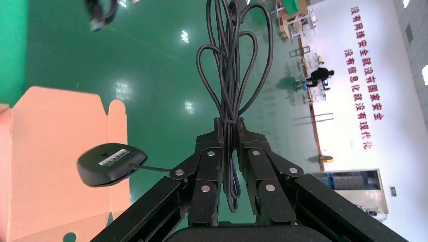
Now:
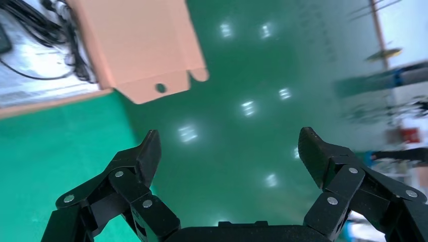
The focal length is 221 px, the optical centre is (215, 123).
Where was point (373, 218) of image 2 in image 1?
on the gripper
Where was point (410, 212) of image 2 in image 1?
on the gripper
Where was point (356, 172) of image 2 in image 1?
on the gripper
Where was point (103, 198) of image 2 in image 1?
on the gripper
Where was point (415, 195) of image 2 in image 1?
on the gripper
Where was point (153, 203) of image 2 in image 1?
on the gripper
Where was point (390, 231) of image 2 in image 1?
on the gripper
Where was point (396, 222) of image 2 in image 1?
on the gripper
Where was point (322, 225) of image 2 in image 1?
on the gripper
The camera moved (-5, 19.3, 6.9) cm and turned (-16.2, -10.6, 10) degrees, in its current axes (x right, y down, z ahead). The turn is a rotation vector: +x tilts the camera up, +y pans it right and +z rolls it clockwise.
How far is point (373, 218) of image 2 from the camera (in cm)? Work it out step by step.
In image 1: it moves with the camera, so can't triangulate
Depth ≈ 9.6 cm
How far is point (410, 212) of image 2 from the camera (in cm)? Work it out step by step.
In image 1: it moves with the camera, so can't triangulate
Depth ≈ 7.7 cm
